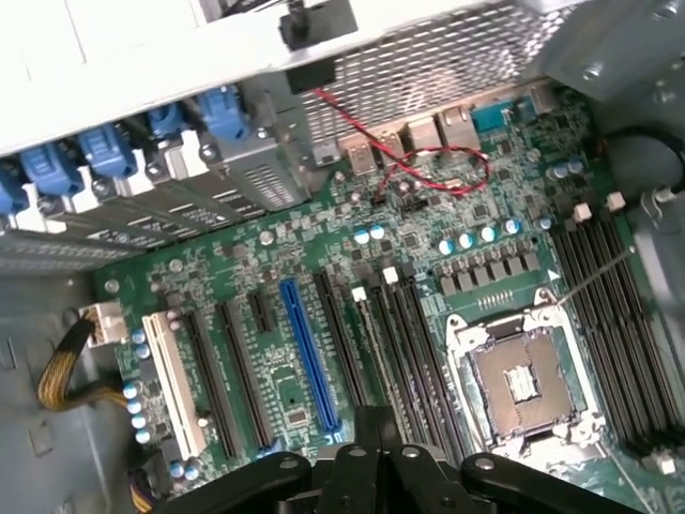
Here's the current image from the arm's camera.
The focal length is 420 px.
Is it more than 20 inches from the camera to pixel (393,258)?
no
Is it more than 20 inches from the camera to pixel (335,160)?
no
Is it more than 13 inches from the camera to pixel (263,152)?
no
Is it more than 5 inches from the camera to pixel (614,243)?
yes
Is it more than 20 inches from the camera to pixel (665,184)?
no
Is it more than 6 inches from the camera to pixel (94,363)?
yes
